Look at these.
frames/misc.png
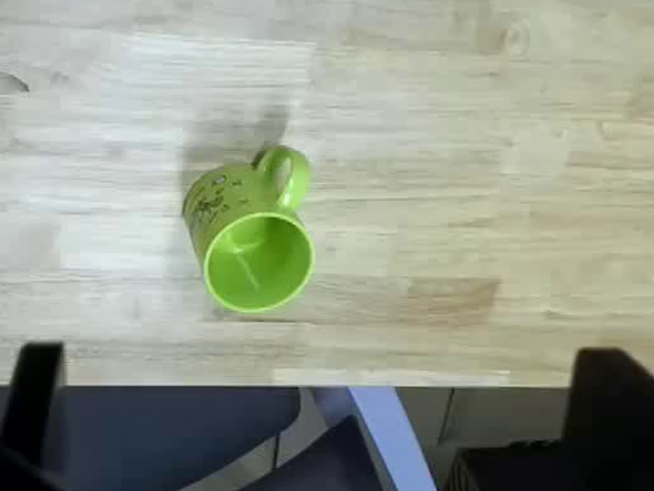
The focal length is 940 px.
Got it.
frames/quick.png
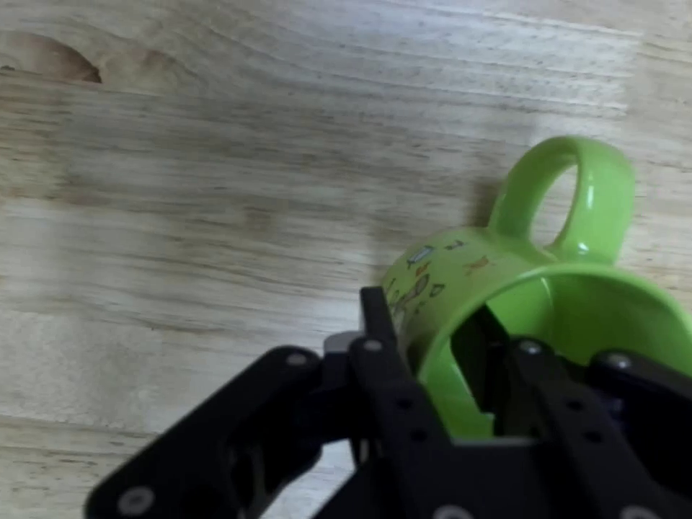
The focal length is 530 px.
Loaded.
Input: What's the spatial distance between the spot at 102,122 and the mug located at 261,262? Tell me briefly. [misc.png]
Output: I get 17.2 cm.
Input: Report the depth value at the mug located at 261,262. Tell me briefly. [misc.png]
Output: 77.1 cm, roughly.
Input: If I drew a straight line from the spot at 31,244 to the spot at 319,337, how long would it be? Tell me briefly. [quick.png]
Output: Best guess: 13.2 cm.
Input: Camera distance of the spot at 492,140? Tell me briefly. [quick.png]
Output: Estimated at 22.8 cm.
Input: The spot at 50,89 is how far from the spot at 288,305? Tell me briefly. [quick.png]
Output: I'd say 13.4 cm.
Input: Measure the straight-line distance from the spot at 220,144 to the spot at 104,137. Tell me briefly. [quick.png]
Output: It comes to 4.9 cm.
